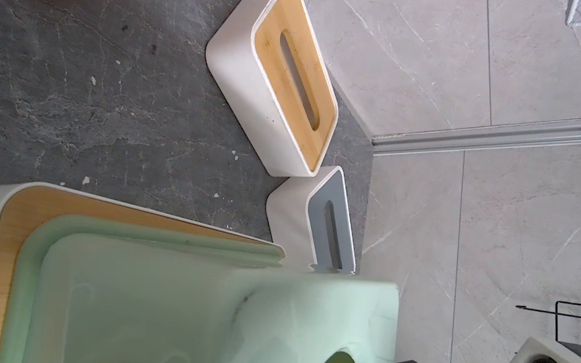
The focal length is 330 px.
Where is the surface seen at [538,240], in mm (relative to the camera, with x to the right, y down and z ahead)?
(461, 107, 666)

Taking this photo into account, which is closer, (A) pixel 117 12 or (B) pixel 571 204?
(A) pixel 117 12

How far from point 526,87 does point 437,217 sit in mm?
275

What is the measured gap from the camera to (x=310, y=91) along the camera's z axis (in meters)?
0.41

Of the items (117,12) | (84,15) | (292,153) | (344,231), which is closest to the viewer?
(84,15)

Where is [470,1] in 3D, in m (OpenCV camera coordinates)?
(0.229, -0.215, 0.475)

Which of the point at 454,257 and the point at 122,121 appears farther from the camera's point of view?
the point at 454,257

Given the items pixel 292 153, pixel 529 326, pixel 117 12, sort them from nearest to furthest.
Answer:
pixel 117 12 → pixel 292 153 → pixel 529 326

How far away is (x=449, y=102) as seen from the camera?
0.69 meters

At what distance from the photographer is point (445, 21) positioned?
0.51 m

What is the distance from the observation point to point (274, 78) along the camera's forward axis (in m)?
0.34

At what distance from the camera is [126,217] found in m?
0.15

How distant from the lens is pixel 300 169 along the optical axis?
40.1 cm

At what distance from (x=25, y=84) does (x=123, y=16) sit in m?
0.10

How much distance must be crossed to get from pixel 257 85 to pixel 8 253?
0.26 meters

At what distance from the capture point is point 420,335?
0.70 m

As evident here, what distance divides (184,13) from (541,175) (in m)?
0.71

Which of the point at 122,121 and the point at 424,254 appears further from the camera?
the point at 424,254

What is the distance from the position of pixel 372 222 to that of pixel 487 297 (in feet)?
0.88

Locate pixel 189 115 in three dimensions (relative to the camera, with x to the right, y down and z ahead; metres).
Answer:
(-0.099, -0.059, 0.312)

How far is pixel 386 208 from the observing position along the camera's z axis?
0.82m

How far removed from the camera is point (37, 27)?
0.662ft

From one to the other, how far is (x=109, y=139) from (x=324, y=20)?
15.48 inches
